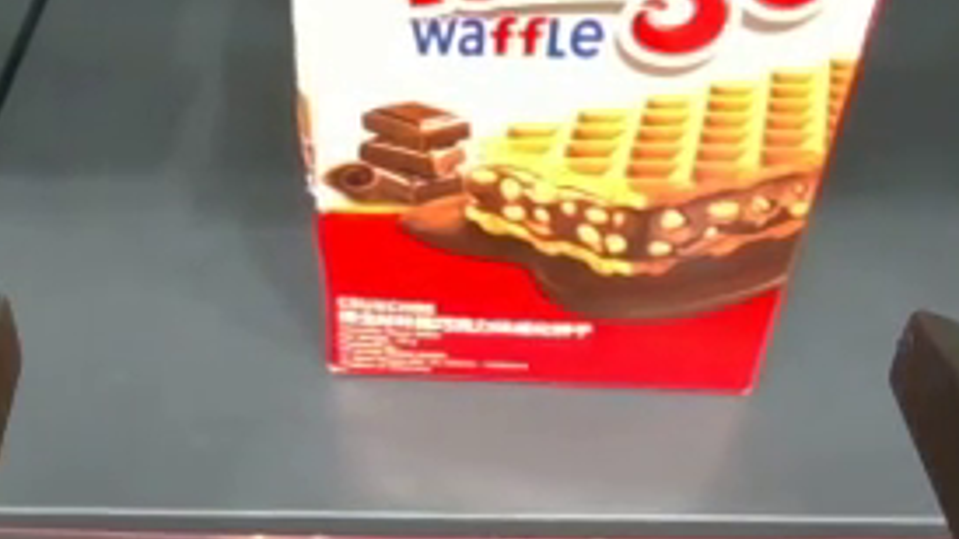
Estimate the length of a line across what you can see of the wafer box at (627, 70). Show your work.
Real size ≈ 9.7 cm
Opposite edges: (299, 70), (859, 70)
Size in pixels = 859 − 299 = 560 px
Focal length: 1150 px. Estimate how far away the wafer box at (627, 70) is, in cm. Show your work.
Depth = focal length × real size ÷ size in pixels = 1150 × 9.7 ÷ 560 = 19.9 cm
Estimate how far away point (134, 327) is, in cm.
27.6
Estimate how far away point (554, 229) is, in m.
0.226
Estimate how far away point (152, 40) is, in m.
0.361
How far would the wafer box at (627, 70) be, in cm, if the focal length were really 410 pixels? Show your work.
Depth = focal length × real size ÷ size in pixels = 410 × 9.7 ÷ 560 = 7.1 cm
